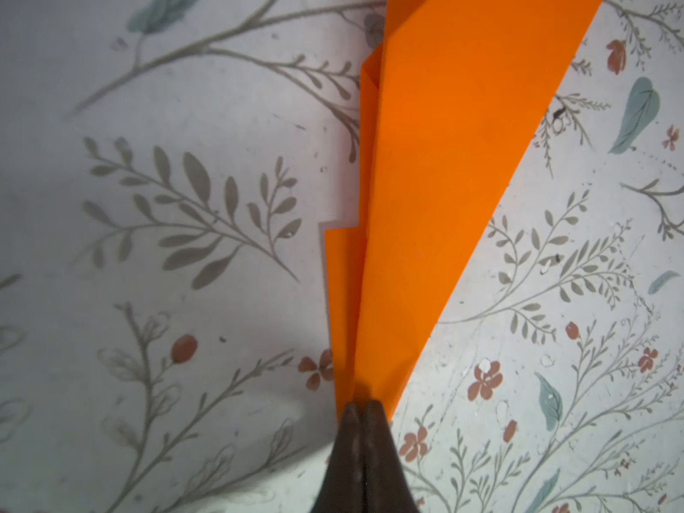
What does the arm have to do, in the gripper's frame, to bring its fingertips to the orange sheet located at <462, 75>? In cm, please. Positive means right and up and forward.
(3.6, 9.5, 5.4)
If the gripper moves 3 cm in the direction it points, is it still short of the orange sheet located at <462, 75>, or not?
yes
